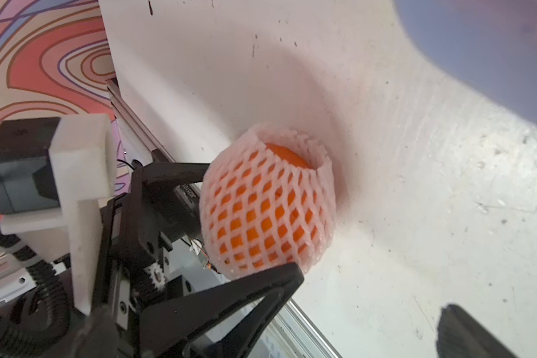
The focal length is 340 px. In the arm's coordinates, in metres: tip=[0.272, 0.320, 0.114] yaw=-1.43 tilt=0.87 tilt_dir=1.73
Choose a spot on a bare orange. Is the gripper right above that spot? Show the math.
Bare orange: pixel (283, 155)
Spot straight below the gripper: (456, 180)
Error right in the image ≈ -0.088 m
Error up in the image ≈ -0.018 m (measured in the arm's xy plane; from this camera angle, the point appears above the landing spot)
Image right, in the arm's axes = (cos(yaw), sin(yaw)) = (cos(-1.43), sin(-1.43)) = (0.140, -0.990)
Image up, in the arm's axes = (-sin(yaw), cos(yaw)) = (0.990, 0.140)
Move = error right × image right + error up × image up = -0.088 × (0.140, -0.990) + (-0.018) × (0.990, 0.140) = (-0.030, 0.085) m
New position = tip + move = (0.272, 0.320) + (-0.030, 0.085) = (0.242, 0.405) m
Length of the move = √((-0.030)² + 0.085²) = 0.090 m
Lined up (within 0.02 m)? 0.090 ≥ 0.02, so no
